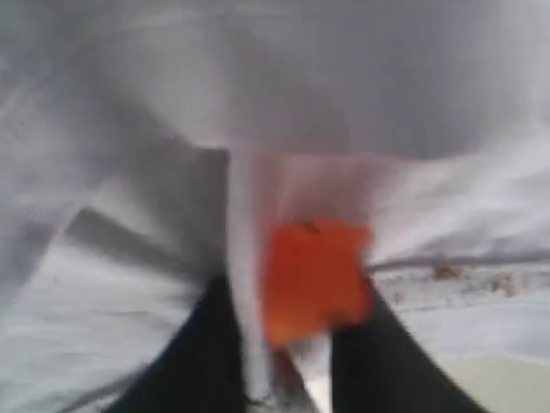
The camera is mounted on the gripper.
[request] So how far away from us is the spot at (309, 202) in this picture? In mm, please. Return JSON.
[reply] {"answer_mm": 114}
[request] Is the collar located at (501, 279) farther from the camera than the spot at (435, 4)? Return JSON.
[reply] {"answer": true}
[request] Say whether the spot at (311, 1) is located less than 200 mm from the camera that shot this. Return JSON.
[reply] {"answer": true}
